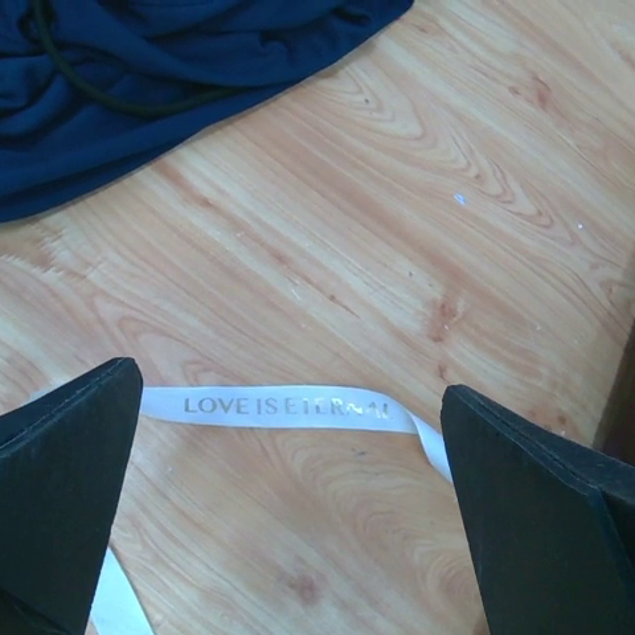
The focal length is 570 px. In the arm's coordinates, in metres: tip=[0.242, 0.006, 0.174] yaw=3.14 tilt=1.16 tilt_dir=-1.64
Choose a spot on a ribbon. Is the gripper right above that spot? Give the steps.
Ribbon: pixel (233, 406)
Going straight down, the gripper lands at: (235, 441)
Error right in the picture ≈ -0.002 m
Error up in the picture ≈ 0.018 m
Picture right, in the arm's axes = (cos(yaw), sin(yaw)) = (cos(3.14), sin(3.14)) = (-1.000, 0.002)
Picture up, in the arm's axes = (-sin(yaw), cos(yaw)) = (-0.002, -1.000)
Move = error right × picture right + error up × picture up = -0.002 × (-1.000, 0.002) + 0.018 × (-0.002, -1.000) = (0.002, -0.018) m
Target = tip + move = (0.242, 0.006) + (0.002, -0.018) = (0.244, -0.012) m
Length of the move = √(0.002² + (-0.018)²) = 0.018 m
Lined up (within 0.02 m)? 0.018 < 0.02, so yes
